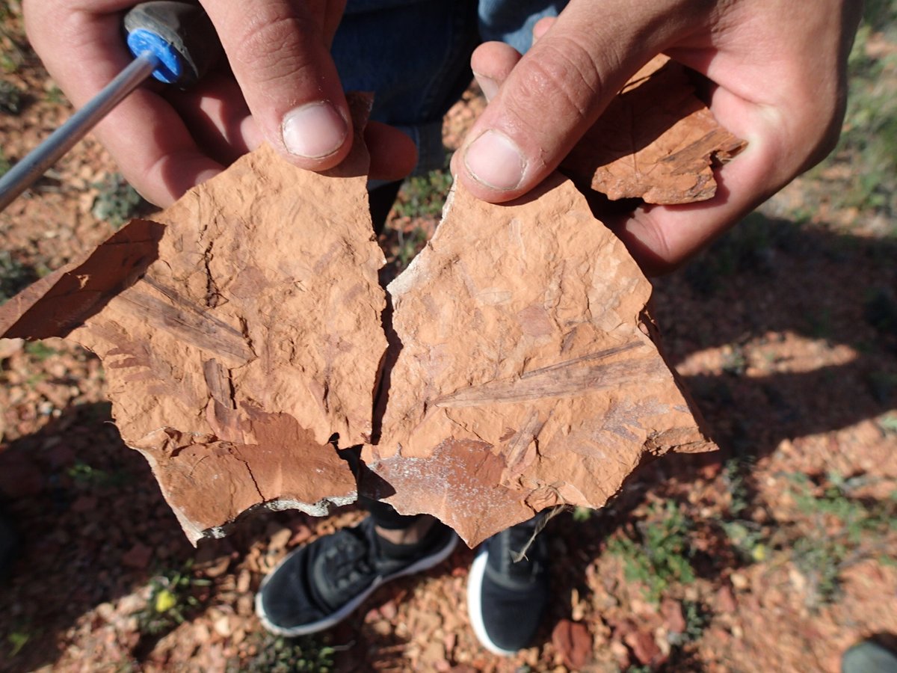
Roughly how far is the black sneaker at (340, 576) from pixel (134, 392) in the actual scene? 15.4 inches
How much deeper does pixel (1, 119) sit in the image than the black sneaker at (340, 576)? 6.8 inches
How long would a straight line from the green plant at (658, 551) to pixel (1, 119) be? 37.0 inches
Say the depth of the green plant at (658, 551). 30.7 inches
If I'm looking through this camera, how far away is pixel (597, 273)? 17.4 inches
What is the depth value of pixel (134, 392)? 16.8 inches
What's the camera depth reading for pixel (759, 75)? 18.7 inches
